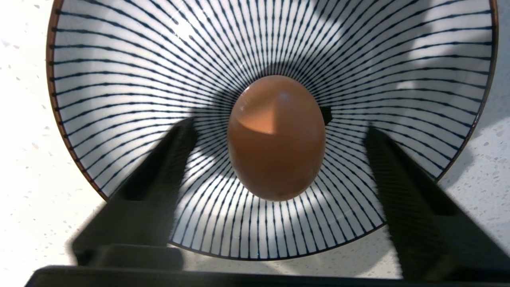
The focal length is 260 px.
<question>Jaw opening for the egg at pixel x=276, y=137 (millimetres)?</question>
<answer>40 millimetres</answer>
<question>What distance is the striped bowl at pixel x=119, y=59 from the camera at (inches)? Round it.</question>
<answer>4 inches</answer>
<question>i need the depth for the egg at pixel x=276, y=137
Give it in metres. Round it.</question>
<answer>0.10 metres</answer>
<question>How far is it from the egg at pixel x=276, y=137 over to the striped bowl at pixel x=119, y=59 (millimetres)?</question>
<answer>74 millimetres</answer>
